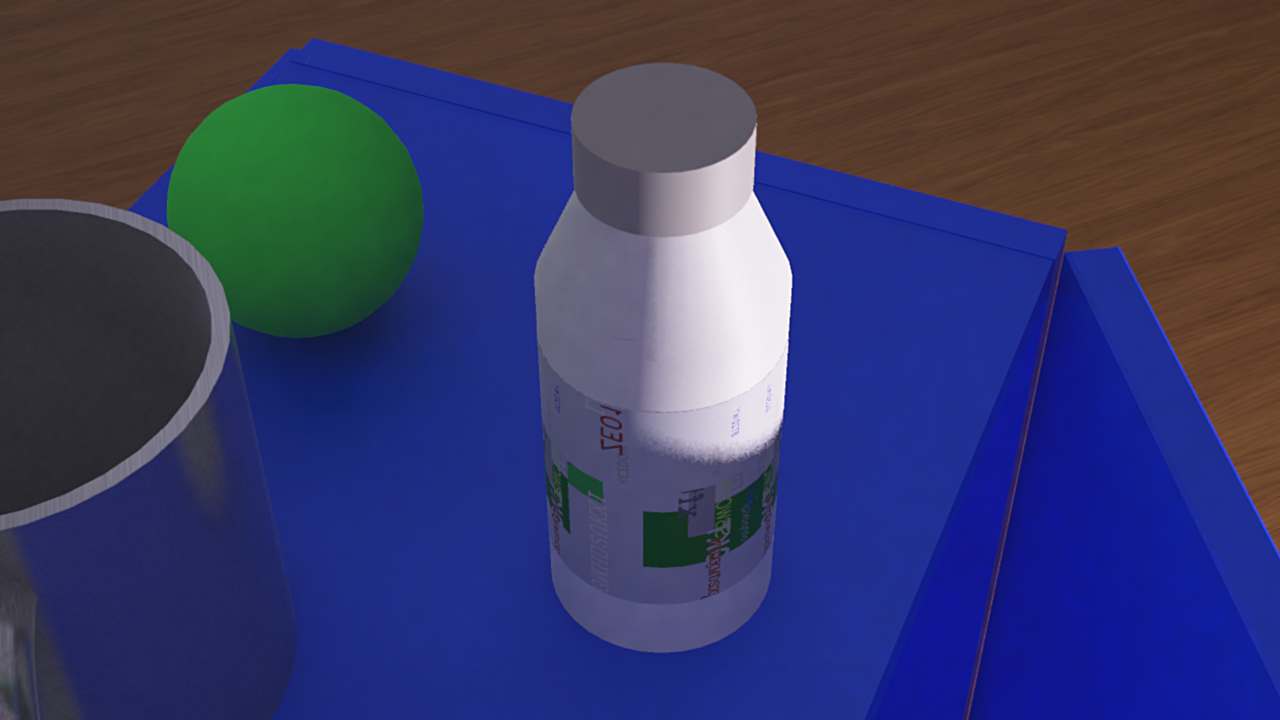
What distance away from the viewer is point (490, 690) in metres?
0.35

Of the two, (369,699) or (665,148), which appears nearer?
(665,148)

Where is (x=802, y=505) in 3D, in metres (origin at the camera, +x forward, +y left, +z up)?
(0.382, -0.034, -0.031)

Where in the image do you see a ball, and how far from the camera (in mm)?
[298, 208], 381 mm

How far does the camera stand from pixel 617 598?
1.134 feet

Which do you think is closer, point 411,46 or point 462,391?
point 462,391

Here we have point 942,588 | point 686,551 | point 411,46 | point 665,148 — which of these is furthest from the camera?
point 411,46

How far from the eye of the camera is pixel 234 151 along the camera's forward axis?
0.38 meters

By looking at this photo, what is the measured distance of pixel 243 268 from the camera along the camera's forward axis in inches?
15.15

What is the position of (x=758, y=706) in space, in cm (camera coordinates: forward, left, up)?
(34.5, -2.3, -6.6)

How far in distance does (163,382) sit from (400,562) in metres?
0.06

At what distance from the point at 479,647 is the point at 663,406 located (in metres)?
0.08

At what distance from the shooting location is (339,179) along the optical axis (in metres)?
0.38

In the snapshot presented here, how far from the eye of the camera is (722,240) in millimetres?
296

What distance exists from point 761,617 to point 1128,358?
0.376 feet

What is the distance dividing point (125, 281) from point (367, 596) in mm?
80

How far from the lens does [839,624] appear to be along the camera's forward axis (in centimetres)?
35.9

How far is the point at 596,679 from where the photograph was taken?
1.148ft
